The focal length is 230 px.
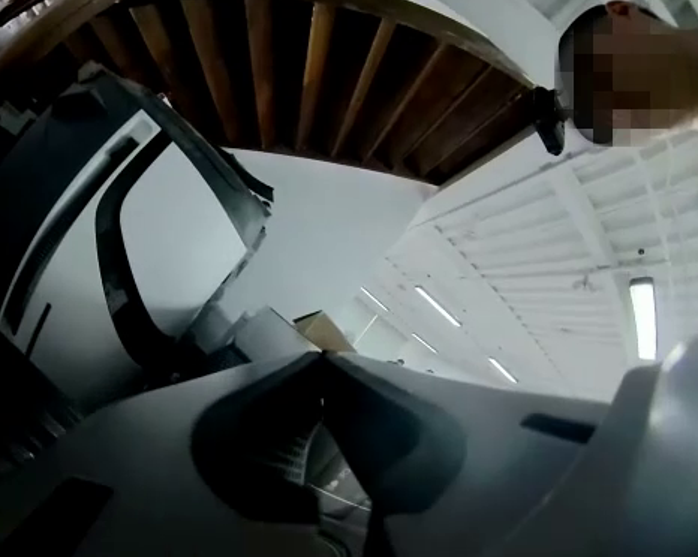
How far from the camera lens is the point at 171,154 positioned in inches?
12.29

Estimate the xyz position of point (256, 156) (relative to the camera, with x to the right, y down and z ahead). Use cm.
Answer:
(-71.8, -96.4, 152.3)

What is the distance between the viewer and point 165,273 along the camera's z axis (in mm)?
365

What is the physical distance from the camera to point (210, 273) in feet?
1.482

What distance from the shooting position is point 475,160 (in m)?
1.532

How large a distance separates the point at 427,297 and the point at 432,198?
2.377m

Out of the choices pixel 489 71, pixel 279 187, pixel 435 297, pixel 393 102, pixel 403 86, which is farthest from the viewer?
pixel 435 297

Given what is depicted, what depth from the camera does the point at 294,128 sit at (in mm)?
1344

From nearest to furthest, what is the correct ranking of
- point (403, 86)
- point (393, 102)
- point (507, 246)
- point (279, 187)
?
point (403, 86)
point (393, 102)
point (279, 187)
point (507, 246)

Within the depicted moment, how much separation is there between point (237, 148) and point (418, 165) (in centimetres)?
153.0

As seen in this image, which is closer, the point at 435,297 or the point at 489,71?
the point at 489,71

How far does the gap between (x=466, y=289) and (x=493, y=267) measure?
2.429 feet

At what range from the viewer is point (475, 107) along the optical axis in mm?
1047

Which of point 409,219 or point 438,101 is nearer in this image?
point 438,101

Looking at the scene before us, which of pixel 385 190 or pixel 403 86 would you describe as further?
pixel 385 190

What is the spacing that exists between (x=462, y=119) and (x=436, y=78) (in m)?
0.361

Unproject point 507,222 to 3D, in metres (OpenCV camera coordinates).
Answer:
(1.489, -0.475, 1.892)

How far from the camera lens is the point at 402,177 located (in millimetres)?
1861

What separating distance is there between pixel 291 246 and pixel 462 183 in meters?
1.507

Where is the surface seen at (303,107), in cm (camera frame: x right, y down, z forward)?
(-24.5, -100.3, 107.4)

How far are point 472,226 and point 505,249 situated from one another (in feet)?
1.423

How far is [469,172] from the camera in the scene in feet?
5.000

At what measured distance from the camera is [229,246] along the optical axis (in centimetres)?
46.1
